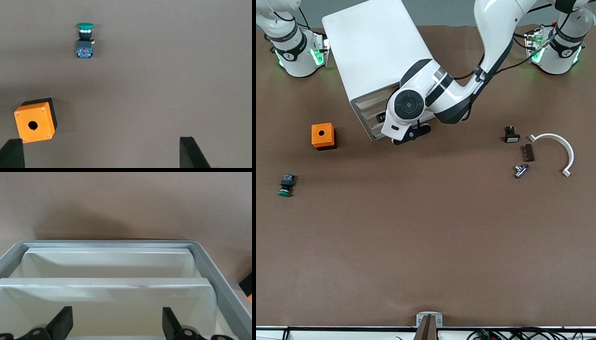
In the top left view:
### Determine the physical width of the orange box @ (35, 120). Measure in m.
0.083 m

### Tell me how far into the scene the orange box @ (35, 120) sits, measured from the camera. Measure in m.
0.598 m

